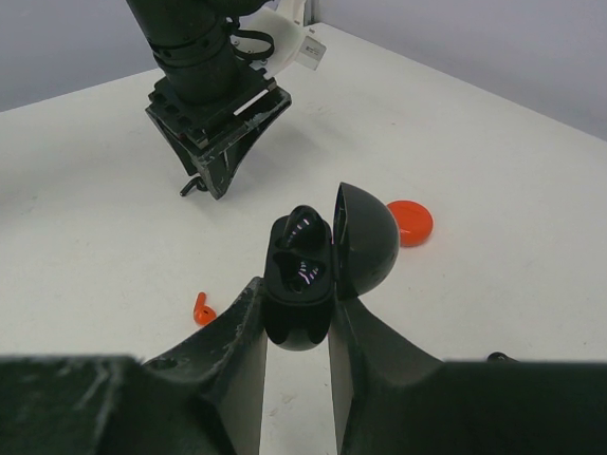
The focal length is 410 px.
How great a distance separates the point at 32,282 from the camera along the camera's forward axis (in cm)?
34.1

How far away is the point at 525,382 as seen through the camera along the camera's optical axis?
0.108 feet

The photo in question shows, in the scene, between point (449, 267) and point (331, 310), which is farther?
point (449, 267)

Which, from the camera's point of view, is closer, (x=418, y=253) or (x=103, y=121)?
(x=418, y=253)

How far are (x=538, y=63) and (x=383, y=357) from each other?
2.000 feet

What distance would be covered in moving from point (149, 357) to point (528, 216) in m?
0.365

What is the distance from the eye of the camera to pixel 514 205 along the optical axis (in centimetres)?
41.6

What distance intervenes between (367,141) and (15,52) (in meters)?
0.525

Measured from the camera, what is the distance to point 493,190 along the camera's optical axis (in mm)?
433

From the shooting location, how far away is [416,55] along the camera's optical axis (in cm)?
69.7

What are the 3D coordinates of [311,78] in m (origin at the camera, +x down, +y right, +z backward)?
(-0.224, 0.012, -0.623)

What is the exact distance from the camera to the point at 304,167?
0.460 metres

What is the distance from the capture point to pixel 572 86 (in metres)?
0.530

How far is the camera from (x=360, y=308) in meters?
0.111

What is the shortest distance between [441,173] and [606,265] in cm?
17.6

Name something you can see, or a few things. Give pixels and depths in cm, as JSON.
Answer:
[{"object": "open charging case", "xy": [302, 269], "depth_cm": 12.1}]

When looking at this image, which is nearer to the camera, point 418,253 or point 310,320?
point 310,320

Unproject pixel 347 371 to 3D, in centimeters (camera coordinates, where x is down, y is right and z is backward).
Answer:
(3.0, 0.9, -8.5)
